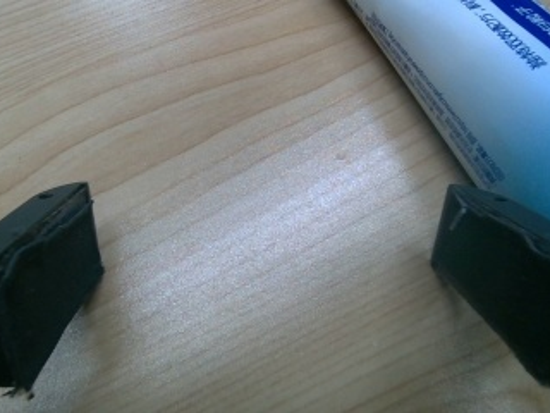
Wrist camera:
Which is nearer in depth, the spot at (466, 338) or the spot at (86, 73)?
spot at (466, 338)

distance camera the tube seen at (504, 93)
I need it in m. Just the number.
0.095

Compare the spot at (391, 88) with the spot at (470, 126): which one is closer to the camera?
spot at (470, 126)

